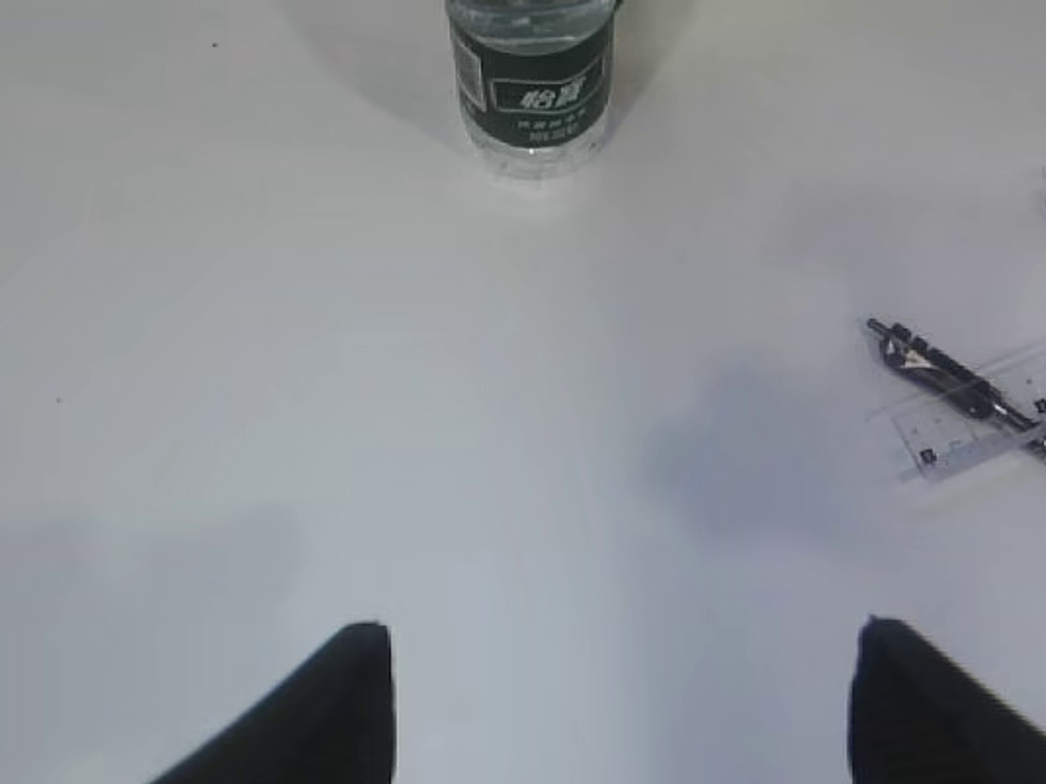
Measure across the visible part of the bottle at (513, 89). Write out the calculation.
Physical span ≈ 5.6 cm
Edges: (458, 89), (609, 89)
Span in the image = 609 − 458 = 151 px
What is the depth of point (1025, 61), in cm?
42.7
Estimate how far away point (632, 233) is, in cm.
39.3
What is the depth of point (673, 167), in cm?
40.3
